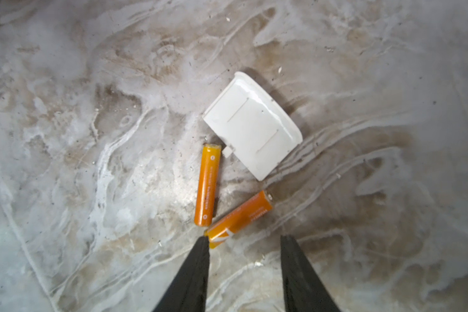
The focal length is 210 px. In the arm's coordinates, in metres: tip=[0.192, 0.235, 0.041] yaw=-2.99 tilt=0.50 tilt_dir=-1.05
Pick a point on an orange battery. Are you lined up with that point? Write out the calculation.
Orange battery: pixel (211, 153)
Where the gripper would land: (249, 227)
Offset right in the image ≈ -0.022 m
Offset up in the image ≈ 0.037 m
Image right, in the arm's axes = (cos(yaw), sin(yaw)) = (cos(-2.99), sin(-2.99)) = (-0.989, -0.151)
Image up, in the arm's axes = (-sin(yaw), cos(yaw)) = (0.151, -0.989)
Move = offset right × image right + offset up × image up = -0.022 × (-0.989, -0.151) + 0.037 × (0.151, -0.989) = (0.027, -0.033) m
New position = tip + move = (0.192, 0.235) + (0.027, -0.033) = (0.219, 0.202) m
Length of the move = √(0.027² + (-0.033)²) = 0.043 m
Lined up (within 0.02 m)? 0.043 ≥ 0.02, so no
